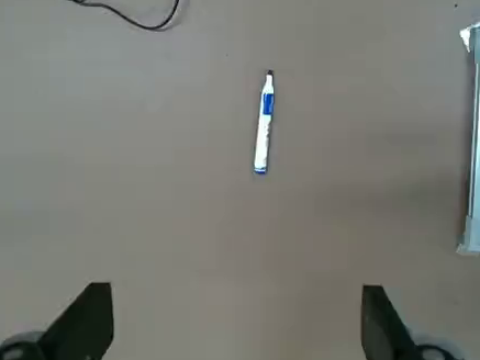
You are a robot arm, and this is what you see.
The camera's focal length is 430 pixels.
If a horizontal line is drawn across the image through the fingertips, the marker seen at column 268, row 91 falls above it.
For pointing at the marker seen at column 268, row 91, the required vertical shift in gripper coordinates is up.
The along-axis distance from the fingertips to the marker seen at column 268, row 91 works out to 41.6 cm.
